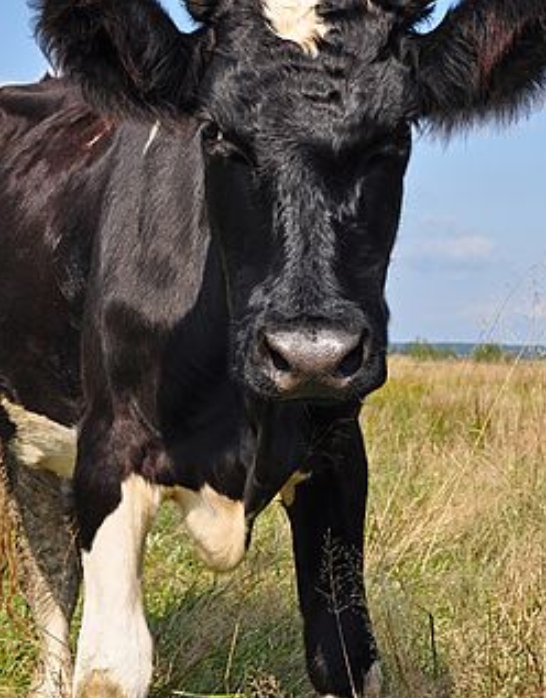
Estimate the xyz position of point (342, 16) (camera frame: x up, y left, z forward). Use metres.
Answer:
(0.86, -0.18, 4.20)

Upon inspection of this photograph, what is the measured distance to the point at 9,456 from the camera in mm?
6714

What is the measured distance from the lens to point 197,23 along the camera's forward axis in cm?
447

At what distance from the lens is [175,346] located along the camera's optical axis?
4.65 meters

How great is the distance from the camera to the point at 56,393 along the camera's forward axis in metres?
5.84

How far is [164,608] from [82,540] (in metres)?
1.73

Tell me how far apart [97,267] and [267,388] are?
58.4 inches

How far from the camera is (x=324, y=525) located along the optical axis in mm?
4900

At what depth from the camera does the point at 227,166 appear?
4157 millimetres

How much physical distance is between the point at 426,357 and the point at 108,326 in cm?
2065

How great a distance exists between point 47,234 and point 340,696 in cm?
201

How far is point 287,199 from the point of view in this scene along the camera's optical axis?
3902 mm

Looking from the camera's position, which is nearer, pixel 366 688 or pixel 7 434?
pixel 366 688

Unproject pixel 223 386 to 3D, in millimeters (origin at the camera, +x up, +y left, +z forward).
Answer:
(-104, 138, 4576)

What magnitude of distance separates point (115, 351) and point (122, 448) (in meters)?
0.29

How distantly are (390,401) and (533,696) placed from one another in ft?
30.6

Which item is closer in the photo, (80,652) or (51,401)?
(80,652)

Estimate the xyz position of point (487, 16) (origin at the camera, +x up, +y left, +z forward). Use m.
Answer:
(0.91, -0.59, 4.45)

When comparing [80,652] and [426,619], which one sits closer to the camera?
[80,652]

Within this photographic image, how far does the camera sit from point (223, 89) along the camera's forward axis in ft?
13.6

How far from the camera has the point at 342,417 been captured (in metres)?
4.67
